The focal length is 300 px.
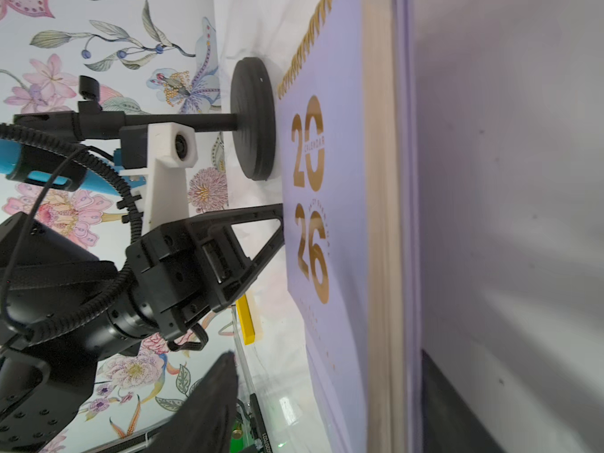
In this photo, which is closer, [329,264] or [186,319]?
[329,264]

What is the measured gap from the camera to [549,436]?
80mm

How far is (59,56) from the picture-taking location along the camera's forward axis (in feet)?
1.49

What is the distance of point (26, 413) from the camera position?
224mm

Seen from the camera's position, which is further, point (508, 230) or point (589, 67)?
point (508, 230)

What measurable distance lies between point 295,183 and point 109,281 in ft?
0.53

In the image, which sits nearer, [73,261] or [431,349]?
[431,349]

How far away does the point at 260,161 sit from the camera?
0.26 metres

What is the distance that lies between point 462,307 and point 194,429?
8.5cm

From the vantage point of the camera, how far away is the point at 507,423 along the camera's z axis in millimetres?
92

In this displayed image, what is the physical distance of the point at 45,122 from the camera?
0.24m

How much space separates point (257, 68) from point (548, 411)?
26.4cm

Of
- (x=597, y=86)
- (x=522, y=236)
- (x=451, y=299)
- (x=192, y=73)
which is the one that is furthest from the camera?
(x=192, y=73)

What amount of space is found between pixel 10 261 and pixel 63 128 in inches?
4.15

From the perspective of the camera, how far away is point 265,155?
0.26m

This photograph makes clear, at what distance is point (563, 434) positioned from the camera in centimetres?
7.7

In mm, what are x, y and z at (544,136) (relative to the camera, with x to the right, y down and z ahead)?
(58, -20, 67)

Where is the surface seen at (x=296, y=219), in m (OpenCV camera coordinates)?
(-0.003, -0.005, 0.186)

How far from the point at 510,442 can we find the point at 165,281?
0.592 feet

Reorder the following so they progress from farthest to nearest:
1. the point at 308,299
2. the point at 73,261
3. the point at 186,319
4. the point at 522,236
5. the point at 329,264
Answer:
the point at 73,261 → the point at 186,319 → the point at 308,299 → the point at 329,264 → the point at 522,236

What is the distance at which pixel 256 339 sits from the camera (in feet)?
1.59

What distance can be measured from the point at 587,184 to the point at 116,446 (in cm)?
99.2

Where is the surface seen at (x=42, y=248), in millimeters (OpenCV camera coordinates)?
(-174, 13, 213)
